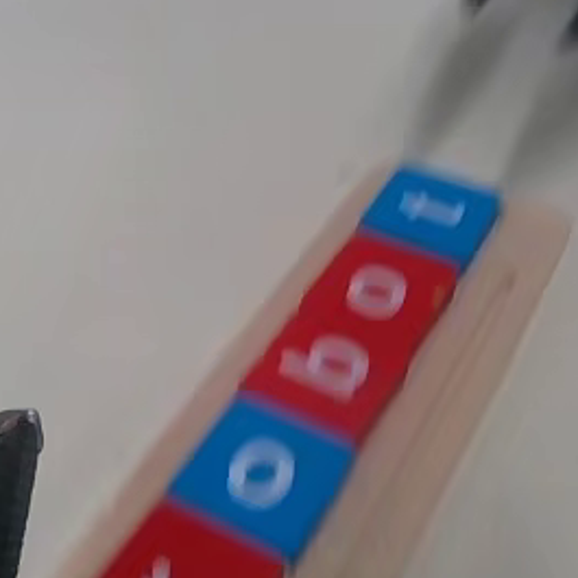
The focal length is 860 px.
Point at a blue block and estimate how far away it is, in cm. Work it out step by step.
Position in the image: (267, 474)
Edge pixels: (205, 441), (325, 507)
Apparent size = √((325 - 205)² + (507 - 441)²) = 137 px
Actual size ≈ 3.0 cm
Depth = focal length × actual size / apparent size = 860 × 3.0 / 137 = 18.8 cm
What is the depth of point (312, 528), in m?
0.175
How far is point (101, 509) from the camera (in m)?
0.188
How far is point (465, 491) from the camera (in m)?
0.188
